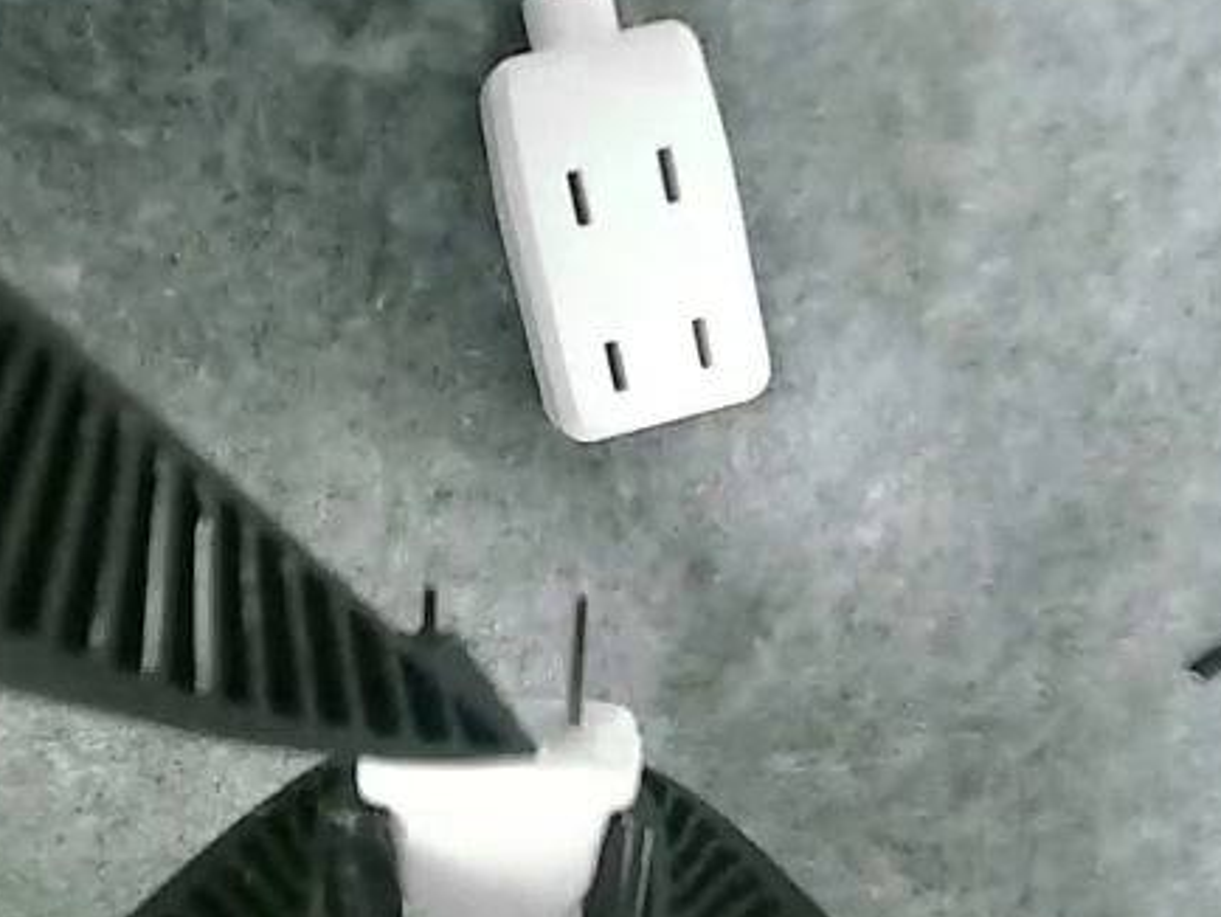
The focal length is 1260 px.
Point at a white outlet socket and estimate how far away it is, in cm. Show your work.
Position in the image: (625, 229)
Edge pixels: (501, 231), (734, 177)
Span in the image = sqrt((734 - 501)^2 + (231 - 177)^2) = 239 px
Real span ≈ 3.1 cm
Depth = focal length * real span / span in the image = 1260 * 3.1 / 239 = 16.3 cm
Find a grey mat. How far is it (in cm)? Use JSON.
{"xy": [1104, 254], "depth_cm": 19.1}
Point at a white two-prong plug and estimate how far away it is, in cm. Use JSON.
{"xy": [488, 904], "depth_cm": 11.3}
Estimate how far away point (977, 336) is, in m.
0.19
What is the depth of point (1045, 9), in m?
0.18
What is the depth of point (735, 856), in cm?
10.9
